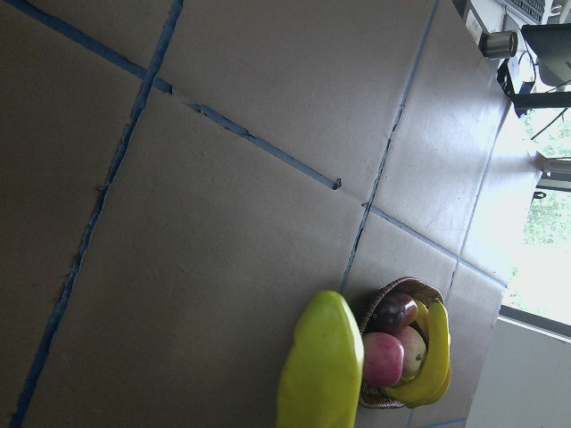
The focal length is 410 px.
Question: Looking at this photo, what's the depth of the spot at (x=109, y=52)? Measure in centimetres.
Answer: 35.2 centimetres

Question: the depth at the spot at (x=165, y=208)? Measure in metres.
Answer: 0.413 metres

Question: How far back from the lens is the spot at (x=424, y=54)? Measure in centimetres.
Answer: 69.5 centimetres

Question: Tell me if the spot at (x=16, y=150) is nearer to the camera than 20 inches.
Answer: yes

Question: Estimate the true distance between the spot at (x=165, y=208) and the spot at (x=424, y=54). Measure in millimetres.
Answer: 522 millimetres

